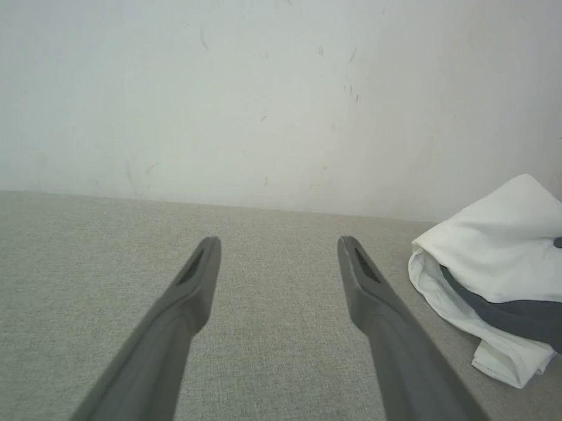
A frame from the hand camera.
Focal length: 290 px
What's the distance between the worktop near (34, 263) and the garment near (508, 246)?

47.4 cm

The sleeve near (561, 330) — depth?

23.8 cm

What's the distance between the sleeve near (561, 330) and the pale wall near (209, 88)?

54.8 cm

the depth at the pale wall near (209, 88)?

49.5 cm

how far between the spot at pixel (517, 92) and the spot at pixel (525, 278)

57.3 cm

